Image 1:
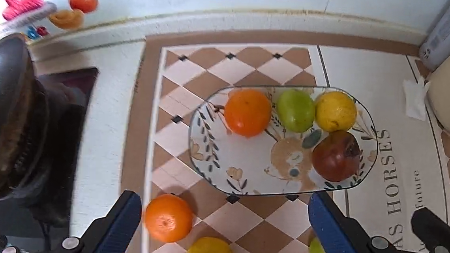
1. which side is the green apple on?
right
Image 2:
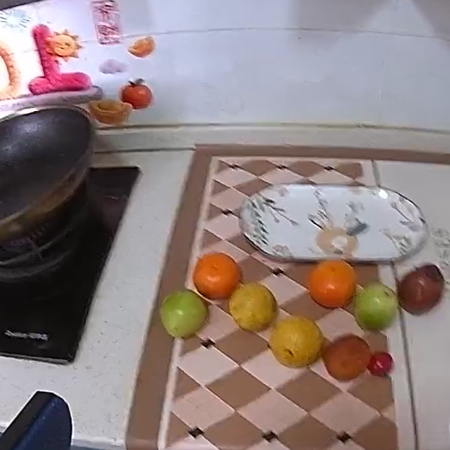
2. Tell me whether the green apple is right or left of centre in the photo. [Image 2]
right
